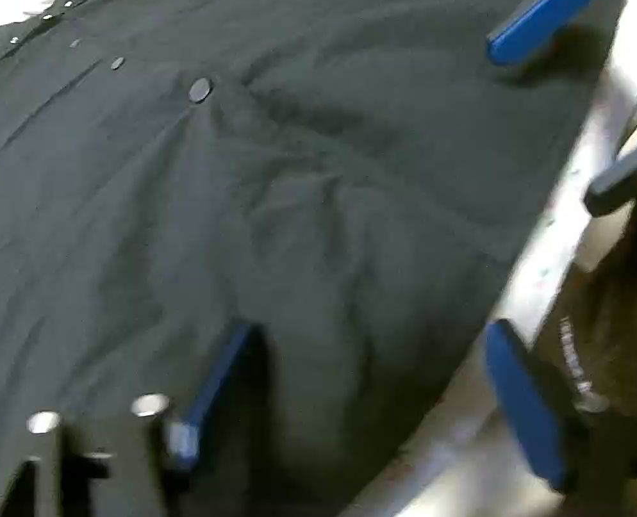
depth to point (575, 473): 5.3 cm.
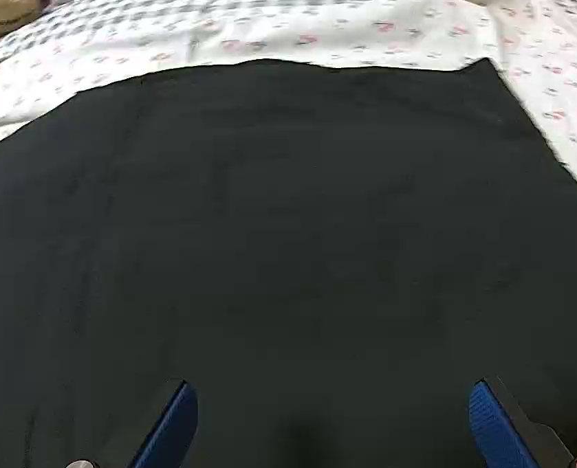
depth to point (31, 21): 56.3 cm.
